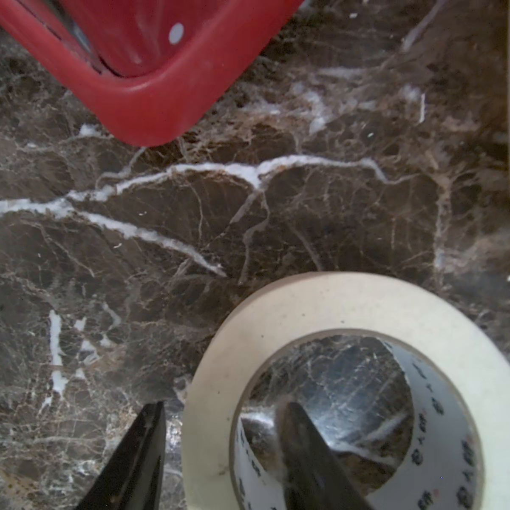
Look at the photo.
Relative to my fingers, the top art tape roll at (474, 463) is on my right.
